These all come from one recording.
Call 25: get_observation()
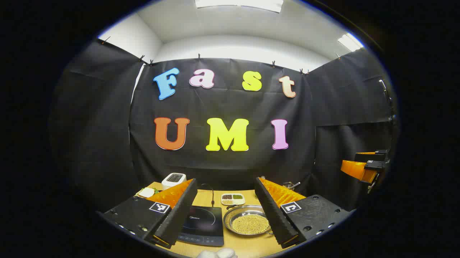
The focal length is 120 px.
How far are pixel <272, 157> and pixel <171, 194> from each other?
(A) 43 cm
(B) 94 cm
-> B
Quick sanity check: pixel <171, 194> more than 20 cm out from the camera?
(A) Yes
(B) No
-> B
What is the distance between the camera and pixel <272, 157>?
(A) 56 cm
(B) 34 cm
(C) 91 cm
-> C
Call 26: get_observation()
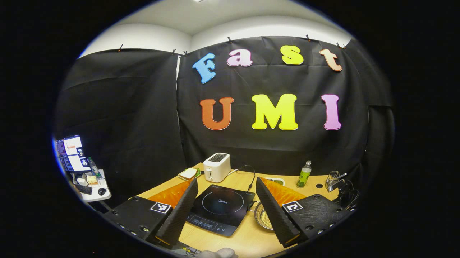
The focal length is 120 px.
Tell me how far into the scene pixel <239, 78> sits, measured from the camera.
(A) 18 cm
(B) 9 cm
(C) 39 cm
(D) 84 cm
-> D
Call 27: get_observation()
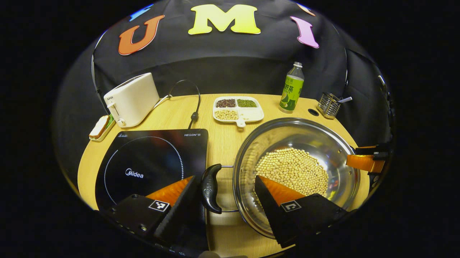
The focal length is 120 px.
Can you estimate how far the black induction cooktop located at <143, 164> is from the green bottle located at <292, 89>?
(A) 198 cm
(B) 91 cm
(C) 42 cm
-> C
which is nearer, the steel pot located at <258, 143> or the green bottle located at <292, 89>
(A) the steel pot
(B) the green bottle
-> A
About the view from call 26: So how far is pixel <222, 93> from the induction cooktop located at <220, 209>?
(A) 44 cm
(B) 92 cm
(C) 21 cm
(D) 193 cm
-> B
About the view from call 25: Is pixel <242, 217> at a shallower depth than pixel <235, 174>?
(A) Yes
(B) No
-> A
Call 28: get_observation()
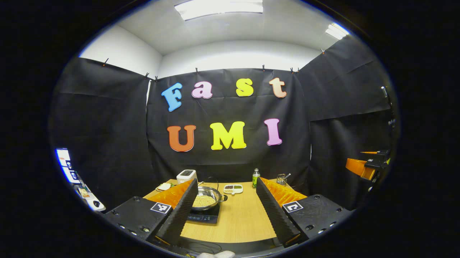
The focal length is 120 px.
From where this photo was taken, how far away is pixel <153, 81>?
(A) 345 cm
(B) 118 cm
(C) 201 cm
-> B
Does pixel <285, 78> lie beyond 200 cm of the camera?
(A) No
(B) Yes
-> A
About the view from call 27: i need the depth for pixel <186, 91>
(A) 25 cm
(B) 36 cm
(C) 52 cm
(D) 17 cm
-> C
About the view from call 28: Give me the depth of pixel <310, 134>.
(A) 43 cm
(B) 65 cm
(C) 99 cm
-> C
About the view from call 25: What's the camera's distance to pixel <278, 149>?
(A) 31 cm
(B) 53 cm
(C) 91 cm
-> C
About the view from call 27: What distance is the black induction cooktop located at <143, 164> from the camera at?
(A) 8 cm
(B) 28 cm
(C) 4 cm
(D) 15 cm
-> D
